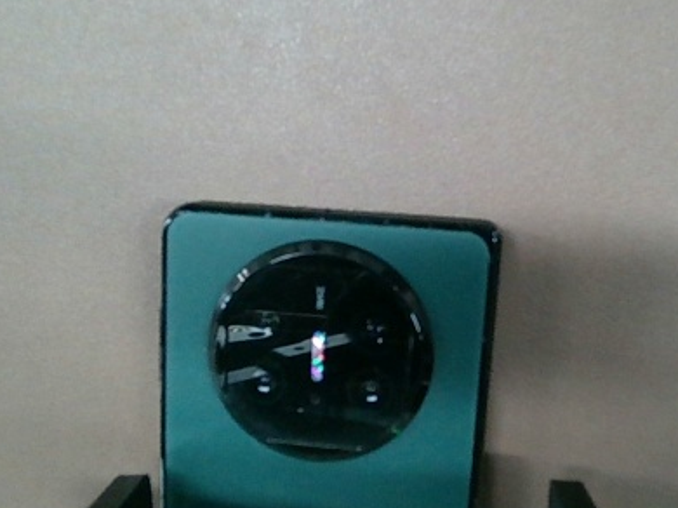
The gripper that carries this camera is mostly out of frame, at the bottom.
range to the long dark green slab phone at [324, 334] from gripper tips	0.05 m
